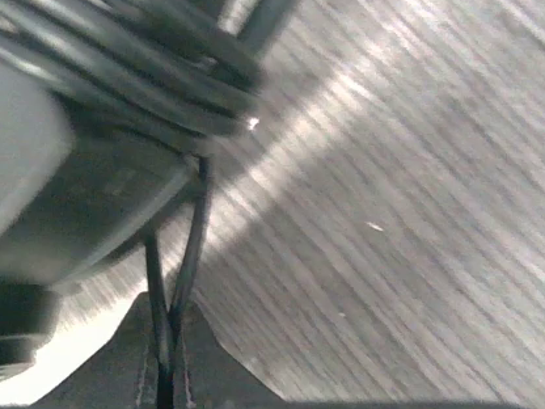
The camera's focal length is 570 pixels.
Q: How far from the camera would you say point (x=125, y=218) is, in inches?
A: 3.6 inches.
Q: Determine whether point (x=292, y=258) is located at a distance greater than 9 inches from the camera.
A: No.
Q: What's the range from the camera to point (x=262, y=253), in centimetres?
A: 13.9 centimetres.
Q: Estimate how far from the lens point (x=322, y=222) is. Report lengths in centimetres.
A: 13.4 centimetres.
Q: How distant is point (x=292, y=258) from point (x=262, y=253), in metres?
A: 0.008 metres.
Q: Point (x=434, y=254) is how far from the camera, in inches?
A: 5.0 inches.
